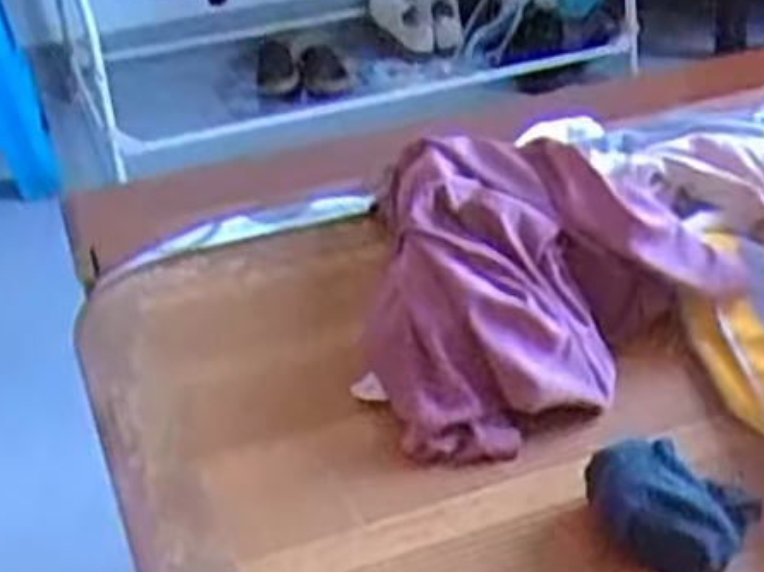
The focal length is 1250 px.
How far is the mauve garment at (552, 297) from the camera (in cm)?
85.8
